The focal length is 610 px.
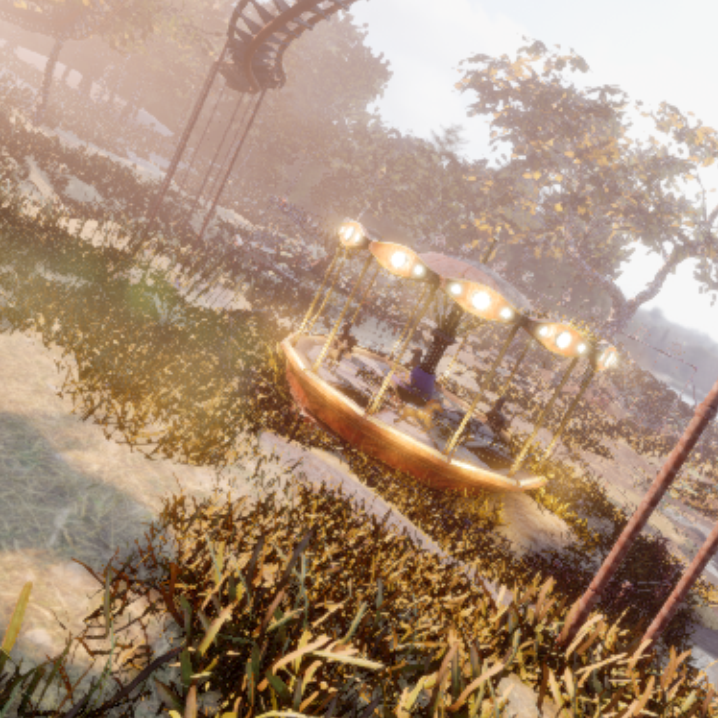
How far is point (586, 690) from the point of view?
8502mm

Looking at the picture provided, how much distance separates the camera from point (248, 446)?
9638 millimetres

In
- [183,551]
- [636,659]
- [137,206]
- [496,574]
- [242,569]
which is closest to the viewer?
[183,551]

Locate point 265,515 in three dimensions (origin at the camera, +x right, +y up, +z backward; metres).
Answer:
(-1.26, -2.00, -8.19)

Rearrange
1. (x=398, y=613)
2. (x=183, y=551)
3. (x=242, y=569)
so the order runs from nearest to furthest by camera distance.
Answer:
(x=183, y=551)
(x=242, y=569)
(x=398, y=613)

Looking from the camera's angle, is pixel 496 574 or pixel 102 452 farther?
pixel 496 574

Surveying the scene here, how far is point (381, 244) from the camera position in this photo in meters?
14.3

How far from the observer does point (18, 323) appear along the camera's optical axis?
9.62 meters

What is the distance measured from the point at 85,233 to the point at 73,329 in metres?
12.0

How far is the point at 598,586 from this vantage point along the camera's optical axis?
8534mm

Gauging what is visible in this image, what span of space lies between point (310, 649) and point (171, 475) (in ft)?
12.3

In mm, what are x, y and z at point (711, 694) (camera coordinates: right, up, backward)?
(4267, -4057, -8589)

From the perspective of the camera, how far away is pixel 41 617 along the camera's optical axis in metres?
5.11

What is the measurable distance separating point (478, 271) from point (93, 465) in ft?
37.1

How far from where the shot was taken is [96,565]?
19.5 ft

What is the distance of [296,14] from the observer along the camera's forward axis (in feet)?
62.7

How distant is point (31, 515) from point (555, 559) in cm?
1145

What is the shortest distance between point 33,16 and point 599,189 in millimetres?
46267

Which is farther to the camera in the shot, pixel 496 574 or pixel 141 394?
pixel 496 574

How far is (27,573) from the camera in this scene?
17.8ft

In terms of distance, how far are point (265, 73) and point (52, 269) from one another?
1410 centimetres

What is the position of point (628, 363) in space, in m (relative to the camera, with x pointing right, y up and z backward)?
(25.35, -0.05, -62.23)

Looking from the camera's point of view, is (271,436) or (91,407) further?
(271,436)
